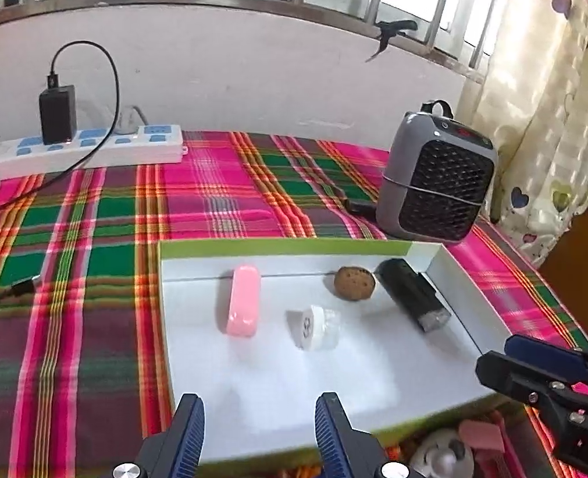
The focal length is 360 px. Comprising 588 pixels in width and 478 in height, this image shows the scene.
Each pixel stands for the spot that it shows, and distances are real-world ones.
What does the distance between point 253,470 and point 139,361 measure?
0.09 m

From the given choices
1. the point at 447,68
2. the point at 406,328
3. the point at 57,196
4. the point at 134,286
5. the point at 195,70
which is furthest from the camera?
the point at 447,68

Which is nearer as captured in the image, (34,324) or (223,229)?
(34,324)

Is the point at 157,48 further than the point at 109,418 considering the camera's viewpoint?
Yes

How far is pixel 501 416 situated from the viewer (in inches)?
8.07

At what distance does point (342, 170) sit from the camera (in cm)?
48.8

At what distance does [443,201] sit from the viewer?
1.087 ft

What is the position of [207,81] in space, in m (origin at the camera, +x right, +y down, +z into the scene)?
(-0.129, -0.258, 0.527)

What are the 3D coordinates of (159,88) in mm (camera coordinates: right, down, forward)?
(-202, -247, 503)

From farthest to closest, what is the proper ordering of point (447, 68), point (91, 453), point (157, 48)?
1. point (447, 68)
2. point (157, 48)
3. point (91, 453)

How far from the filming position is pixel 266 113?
0.59 m

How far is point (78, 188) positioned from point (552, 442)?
49.1 cm

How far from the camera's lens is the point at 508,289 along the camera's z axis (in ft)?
1.16

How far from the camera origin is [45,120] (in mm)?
323

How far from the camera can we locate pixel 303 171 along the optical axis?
452mm

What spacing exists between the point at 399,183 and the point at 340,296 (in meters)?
0.13

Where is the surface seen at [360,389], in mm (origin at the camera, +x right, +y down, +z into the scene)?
(42, 89, 201)

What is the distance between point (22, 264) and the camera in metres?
0.22

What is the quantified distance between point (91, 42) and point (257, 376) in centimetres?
49.8

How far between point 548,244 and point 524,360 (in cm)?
78.9

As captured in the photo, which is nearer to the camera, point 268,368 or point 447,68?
point 268,368

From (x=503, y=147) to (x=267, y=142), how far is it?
0.55m

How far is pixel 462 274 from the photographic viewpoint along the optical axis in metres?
0.28
